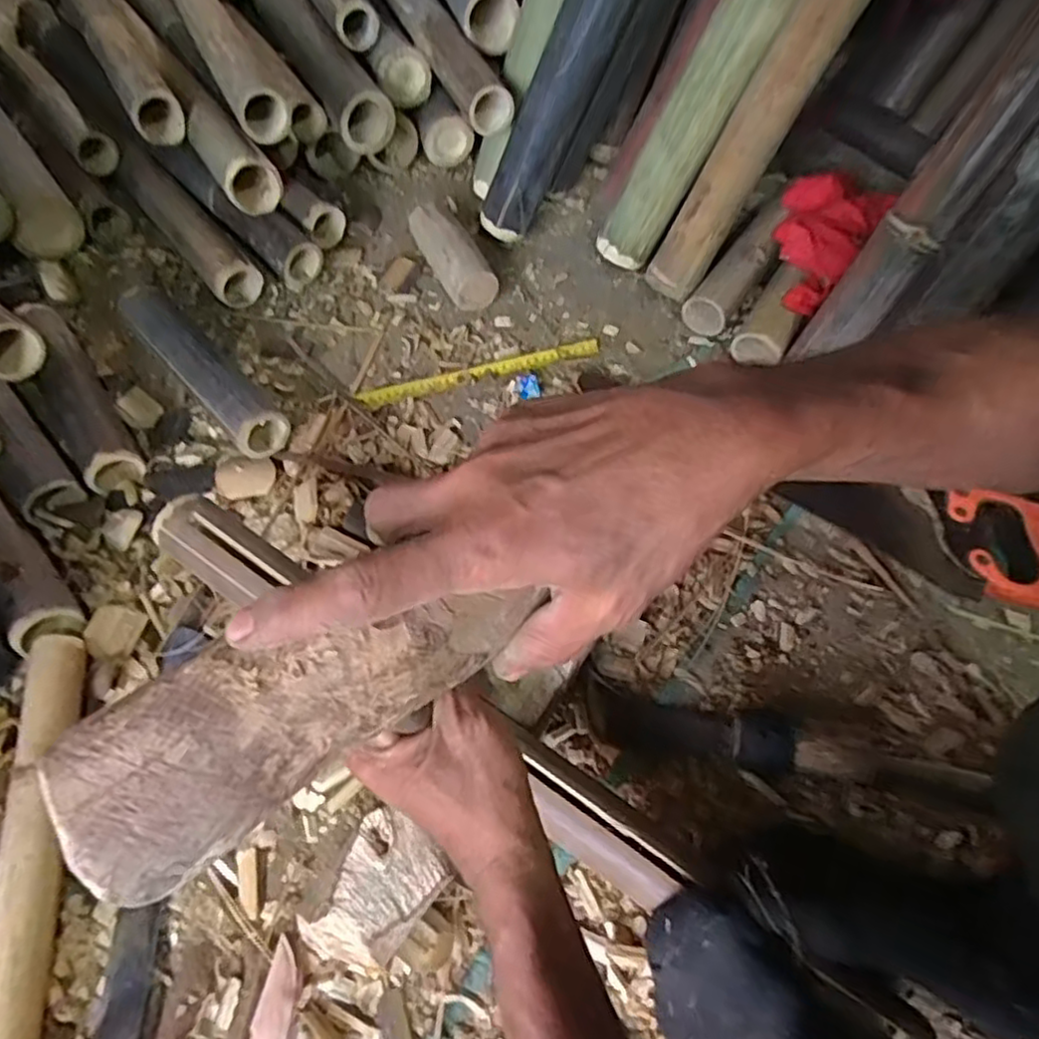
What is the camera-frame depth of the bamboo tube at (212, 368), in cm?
75.3
